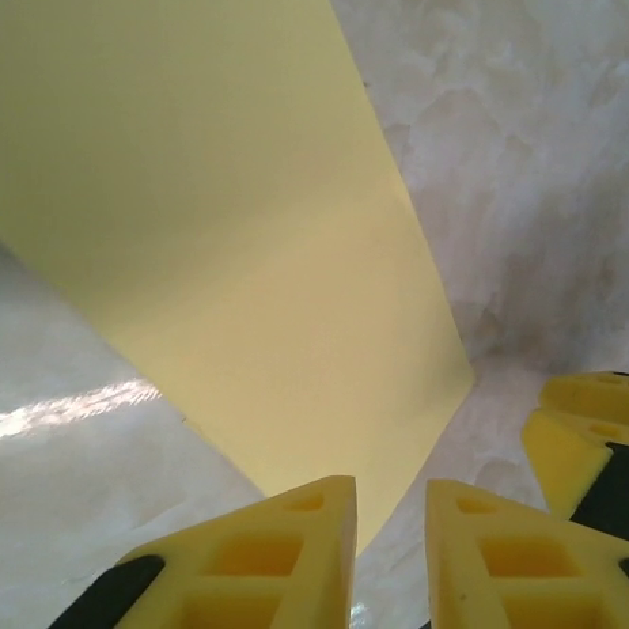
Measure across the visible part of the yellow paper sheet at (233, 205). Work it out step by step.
True size ≈ 9.8 cm
Opposite edges: (106, 338), (358, 77)
Size in the image = sqrt((358 - 106)^2 + (338 - 77)^2) = 363 px
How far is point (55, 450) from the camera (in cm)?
13.0
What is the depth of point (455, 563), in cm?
6.3
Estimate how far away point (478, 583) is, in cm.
5.9
